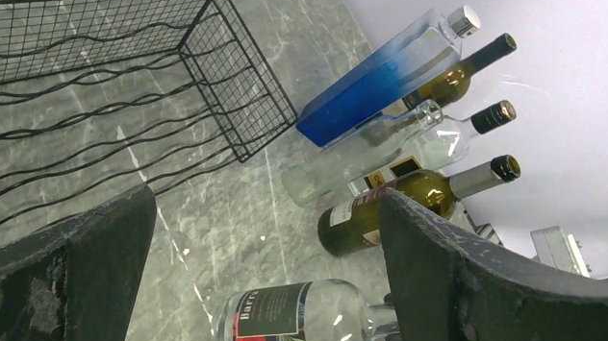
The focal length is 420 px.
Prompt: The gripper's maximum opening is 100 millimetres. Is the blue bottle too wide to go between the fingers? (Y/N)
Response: N.

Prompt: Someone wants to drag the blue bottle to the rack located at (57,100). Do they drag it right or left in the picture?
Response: left

